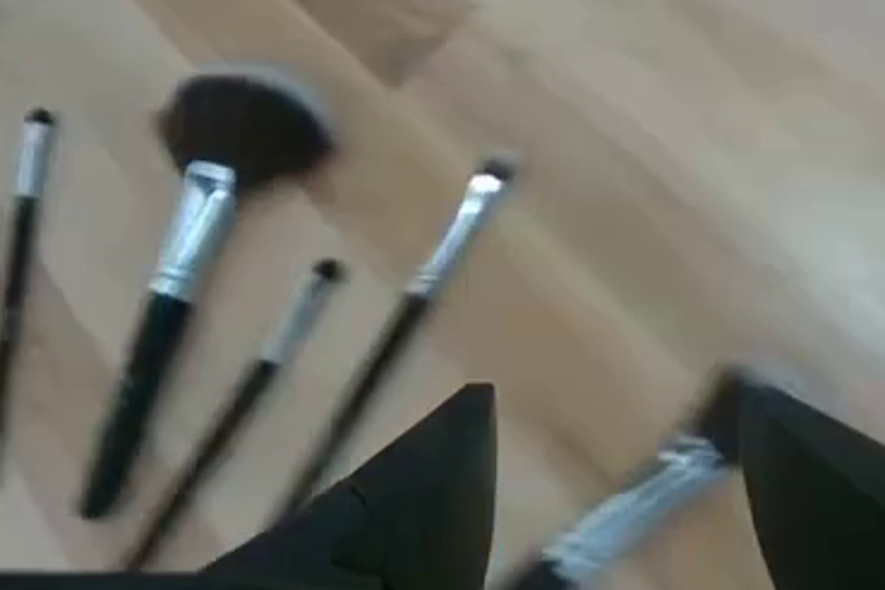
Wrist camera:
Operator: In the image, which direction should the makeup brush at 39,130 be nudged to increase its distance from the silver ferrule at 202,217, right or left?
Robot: left
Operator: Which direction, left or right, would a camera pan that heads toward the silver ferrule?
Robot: left
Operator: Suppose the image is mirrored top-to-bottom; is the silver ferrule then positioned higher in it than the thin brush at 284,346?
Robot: no
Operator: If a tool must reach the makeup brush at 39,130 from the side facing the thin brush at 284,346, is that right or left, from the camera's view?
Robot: right
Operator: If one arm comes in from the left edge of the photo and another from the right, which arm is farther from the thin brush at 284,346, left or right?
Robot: right
